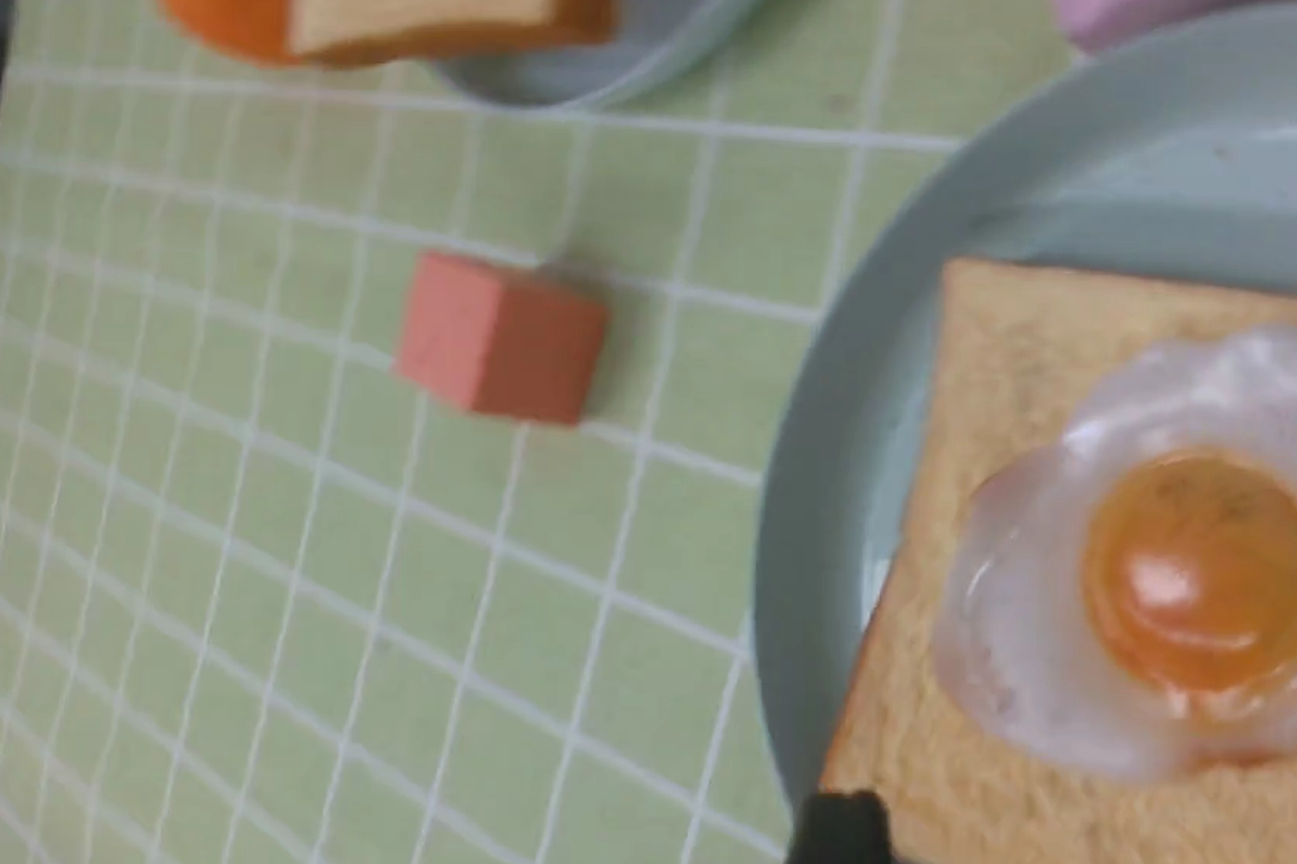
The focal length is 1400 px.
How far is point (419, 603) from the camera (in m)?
0.411
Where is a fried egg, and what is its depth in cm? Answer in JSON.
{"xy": [1192, 592], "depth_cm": 22.3}
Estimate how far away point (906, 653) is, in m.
0.269
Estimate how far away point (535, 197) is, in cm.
38.3
